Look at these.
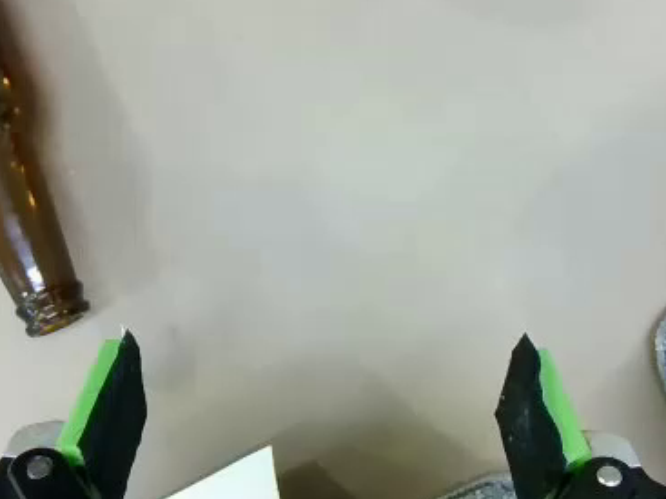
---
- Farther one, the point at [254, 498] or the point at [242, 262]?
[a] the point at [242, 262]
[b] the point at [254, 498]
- a
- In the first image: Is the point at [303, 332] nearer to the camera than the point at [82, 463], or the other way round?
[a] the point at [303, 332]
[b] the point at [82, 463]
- b
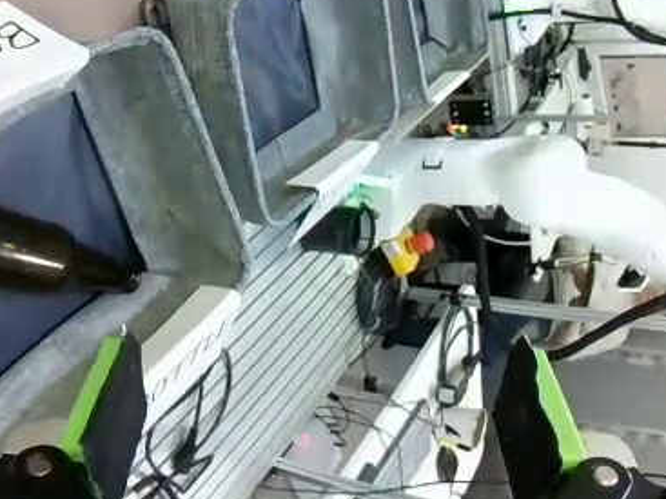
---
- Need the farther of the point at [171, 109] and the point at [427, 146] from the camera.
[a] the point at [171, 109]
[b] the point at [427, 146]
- b
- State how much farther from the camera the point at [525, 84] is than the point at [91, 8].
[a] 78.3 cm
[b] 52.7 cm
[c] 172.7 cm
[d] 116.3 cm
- c
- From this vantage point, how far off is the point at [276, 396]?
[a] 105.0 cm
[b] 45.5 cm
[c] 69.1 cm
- a
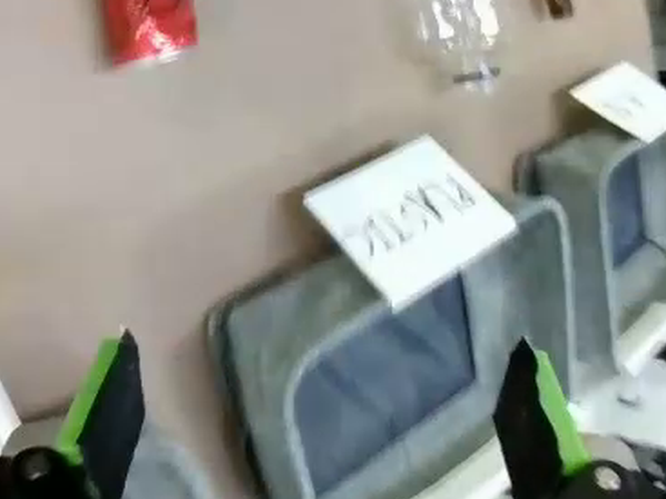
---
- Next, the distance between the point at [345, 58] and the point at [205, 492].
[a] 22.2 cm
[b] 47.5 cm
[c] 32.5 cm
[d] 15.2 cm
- c
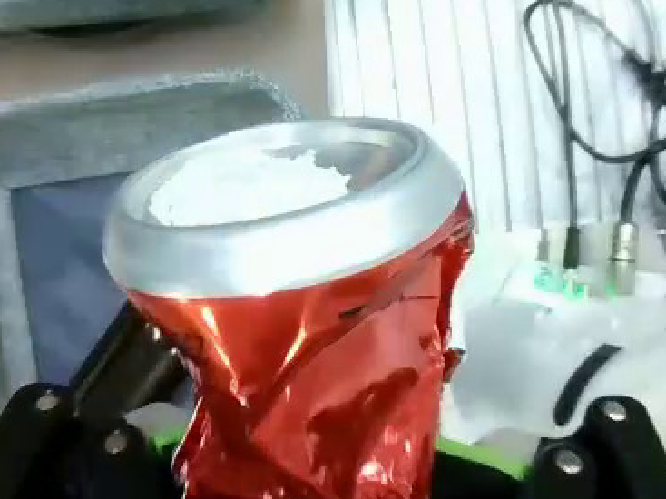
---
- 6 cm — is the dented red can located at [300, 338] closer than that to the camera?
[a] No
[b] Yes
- a
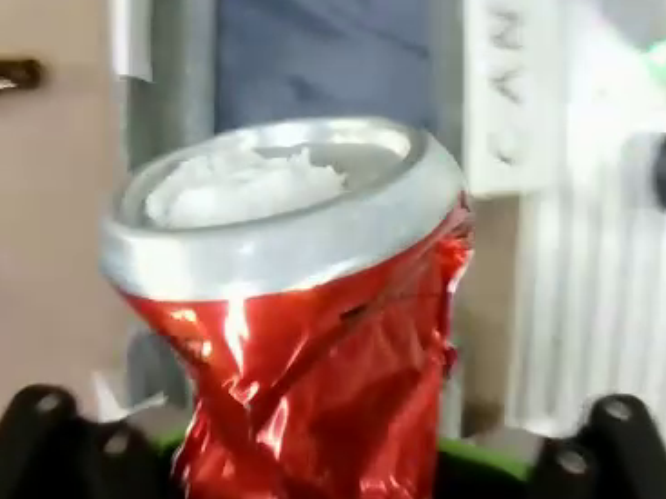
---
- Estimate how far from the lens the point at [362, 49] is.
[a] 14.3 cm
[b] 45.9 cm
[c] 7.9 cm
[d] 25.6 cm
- b
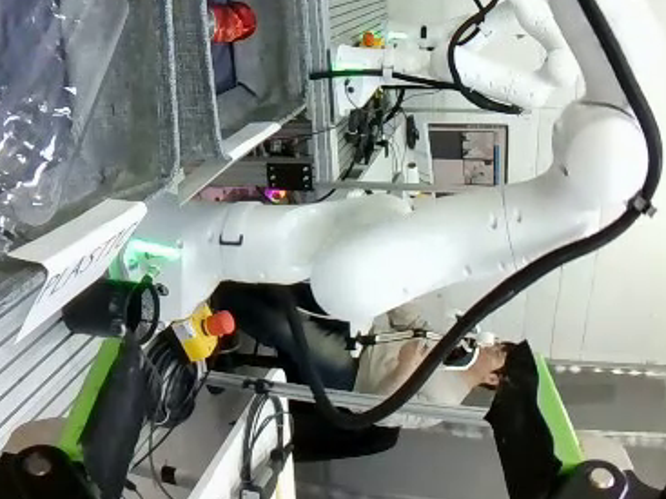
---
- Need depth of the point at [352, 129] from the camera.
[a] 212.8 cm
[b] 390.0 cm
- a
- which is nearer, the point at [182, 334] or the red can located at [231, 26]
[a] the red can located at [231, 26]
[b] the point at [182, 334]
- a
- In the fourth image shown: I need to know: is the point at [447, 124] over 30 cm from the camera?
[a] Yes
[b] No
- a
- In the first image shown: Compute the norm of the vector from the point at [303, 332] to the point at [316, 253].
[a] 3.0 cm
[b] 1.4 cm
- a
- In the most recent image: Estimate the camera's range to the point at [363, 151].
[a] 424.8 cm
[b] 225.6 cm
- b
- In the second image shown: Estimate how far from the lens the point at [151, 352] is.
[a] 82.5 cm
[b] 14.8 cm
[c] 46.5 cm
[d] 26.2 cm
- c
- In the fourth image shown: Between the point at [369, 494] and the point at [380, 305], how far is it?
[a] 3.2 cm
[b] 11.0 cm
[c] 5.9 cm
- a
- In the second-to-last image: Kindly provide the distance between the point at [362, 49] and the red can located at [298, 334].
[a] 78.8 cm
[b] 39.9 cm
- b
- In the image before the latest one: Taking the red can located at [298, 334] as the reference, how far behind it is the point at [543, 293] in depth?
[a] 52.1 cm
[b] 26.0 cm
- a
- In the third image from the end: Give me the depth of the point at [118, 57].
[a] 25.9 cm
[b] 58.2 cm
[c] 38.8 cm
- c
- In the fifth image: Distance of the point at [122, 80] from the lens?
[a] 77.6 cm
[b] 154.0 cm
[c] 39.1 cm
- c
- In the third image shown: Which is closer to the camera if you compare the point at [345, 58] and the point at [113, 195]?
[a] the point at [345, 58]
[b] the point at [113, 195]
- b
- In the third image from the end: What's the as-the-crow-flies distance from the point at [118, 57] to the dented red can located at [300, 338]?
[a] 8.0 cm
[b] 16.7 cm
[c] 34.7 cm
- c
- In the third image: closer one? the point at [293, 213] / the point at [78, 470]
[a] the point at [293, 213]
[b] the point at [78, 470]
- b
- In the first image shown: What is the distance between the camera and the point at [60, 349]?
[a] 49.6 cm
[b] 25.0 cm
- b
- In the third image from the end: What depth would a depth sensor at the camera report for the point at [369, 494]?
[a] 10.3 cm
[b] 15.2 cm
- a
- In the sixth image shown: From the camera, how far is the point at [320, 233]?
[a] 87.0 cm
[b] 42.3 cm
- a
